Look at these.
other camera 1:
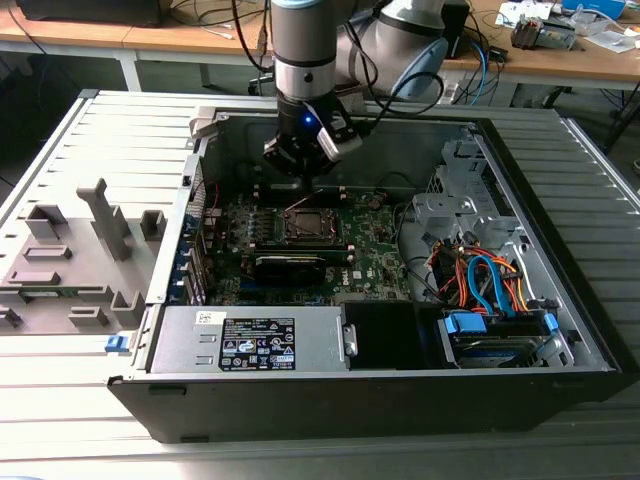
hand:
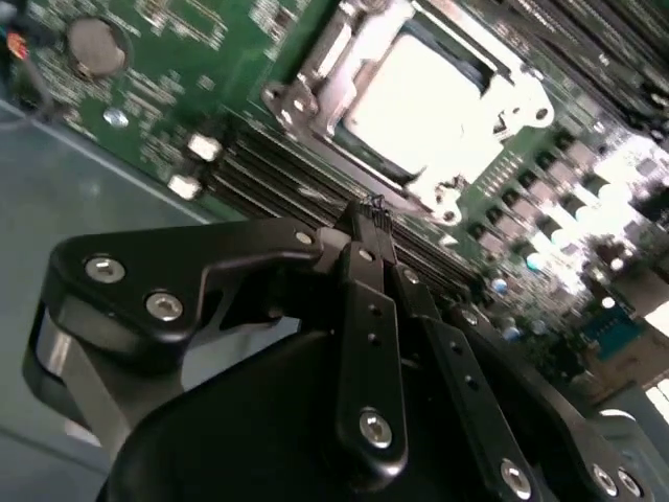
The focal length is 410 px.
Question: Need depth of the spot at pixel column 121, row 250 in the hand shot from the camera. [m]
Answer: 0.078

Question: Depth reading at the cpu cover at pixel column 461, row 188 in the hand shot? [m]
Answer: 0.181

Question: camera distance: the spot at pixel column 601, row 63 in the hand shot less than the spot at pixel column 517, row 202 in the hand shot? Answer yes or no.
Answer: Yes

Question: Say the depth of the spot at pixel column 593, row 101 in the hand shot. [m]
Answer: 0.165

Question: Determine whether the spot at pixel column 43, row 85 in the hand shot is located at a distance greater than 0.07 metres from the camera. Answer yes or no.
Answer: Yes

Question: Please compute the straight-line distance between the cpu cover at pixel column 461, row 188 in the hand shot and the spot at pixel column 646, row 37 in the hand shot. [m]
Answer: 0.084

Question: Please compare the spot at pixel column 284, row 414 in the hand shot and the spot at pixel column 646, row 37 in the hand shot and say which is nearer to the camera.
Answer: spot at pixel column 284, row 414 in the hand shot

